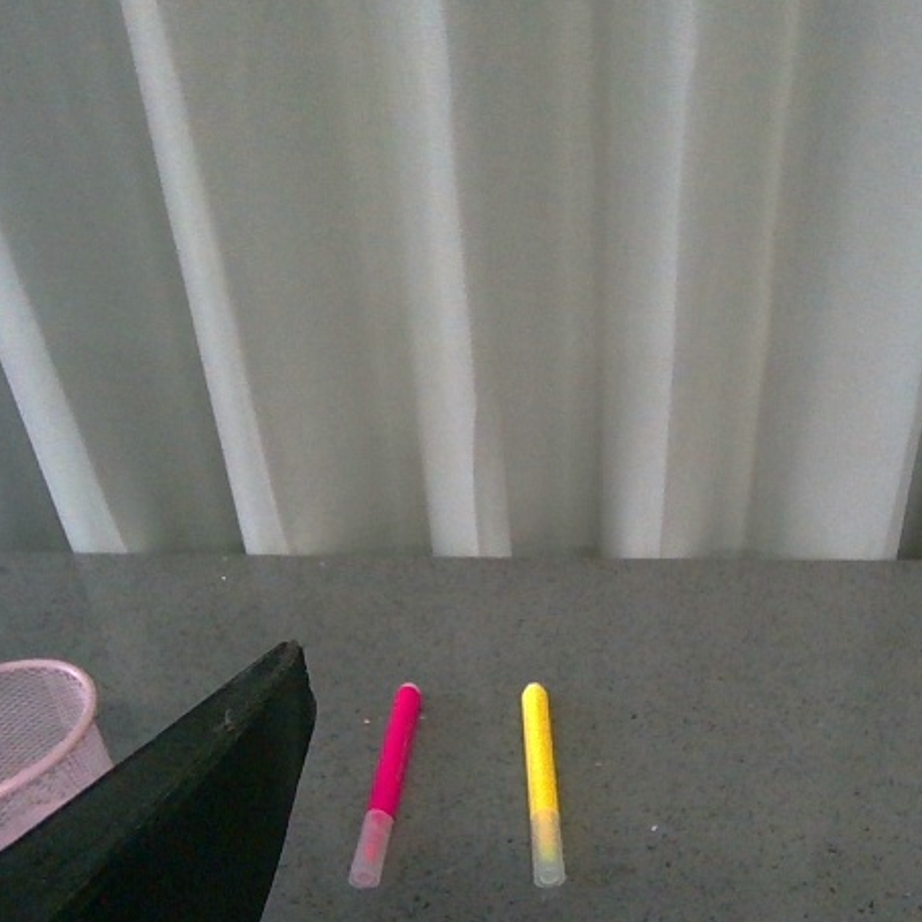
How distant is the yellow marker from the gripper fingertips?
36.0 centimetres.
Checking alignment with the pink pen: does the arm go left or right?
Left.
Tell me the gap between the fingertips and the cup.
40.8 centimetres.
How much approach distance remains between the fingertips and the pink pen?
22.3 centimetres.
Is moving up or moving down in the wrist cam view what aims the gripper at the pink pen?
Down.
